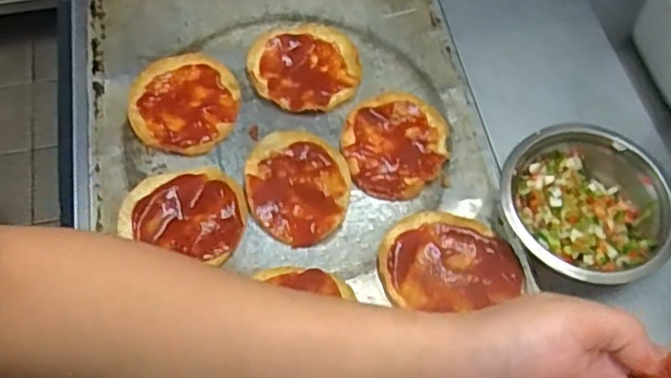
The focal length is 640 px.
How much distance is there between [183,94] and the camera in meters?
0.565

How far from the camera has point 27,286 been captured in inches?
11.11

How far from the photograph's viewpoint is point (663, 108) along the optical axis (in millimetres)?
588

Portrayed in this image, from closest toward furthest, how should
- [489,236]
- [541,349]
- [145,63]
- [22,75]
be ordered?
[541,349], [489,236], [145,63], [22,75]

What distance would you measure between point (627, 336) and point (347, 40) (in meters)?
0.394

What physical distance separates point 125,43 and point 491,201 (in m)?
0.360

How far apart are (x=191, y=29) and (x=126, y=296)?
0.371m

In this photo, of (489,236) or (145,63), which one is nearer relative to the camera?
(489,236)

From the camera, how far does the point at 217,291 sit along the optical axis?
306mm

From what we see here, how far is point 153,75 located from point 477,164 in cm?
29.6

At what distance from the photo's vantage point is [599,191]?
51.8 centimetres

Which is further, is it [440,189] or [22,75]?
[22,75]

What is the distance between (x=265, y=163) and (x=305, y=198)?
43mm

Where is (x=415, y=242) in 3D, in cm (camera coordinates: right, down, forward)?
(6.3, 4.2, 50.2)

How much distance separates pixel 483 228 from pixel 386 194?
0.271 ft

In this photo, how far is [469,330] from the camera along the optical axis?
0.288 m

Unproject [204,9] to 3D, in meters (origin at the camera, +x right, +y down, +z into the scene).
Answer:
(-0.126, -0.174, 0.616)

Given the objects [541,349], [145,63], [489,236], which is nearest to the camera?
[541,349]

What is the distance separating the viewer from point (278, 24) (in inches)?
23.97

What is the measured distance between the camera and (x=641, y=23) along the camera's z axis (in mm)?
586

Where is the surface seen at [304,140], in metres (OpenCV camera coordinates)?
(-0.026, -0.041, 0.535)

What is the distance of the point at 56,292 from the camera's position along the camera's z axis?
0.286 metres

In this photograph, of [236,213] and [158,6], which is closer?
[236,213]
